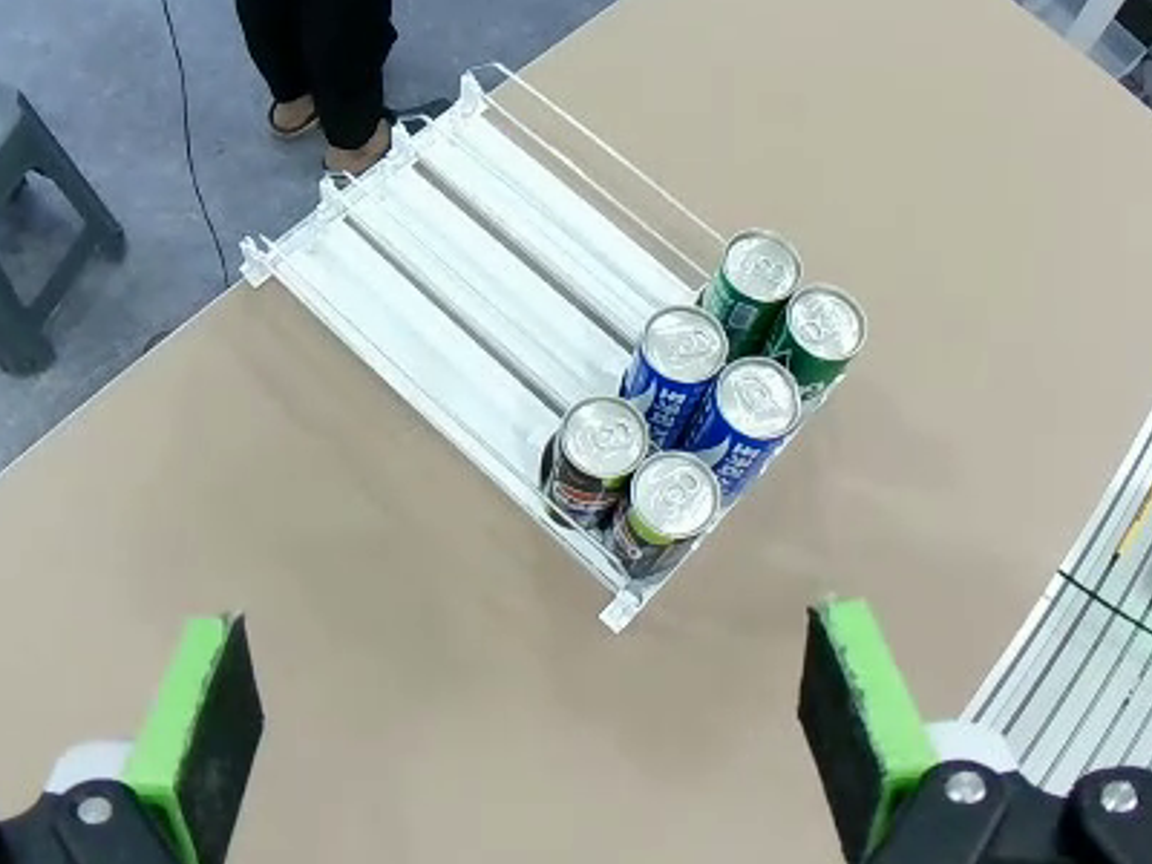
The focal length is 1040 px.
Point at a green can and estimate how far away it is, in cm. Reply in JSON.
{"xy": [761, 269], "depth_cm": 63.1}
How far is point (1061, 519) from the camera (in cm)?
71.8
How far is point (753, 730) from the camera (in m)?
0.634
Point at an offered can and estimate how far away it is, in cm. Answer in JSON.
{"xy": [678, 361], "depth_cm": 59.9}
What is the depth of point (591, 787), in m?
0.611
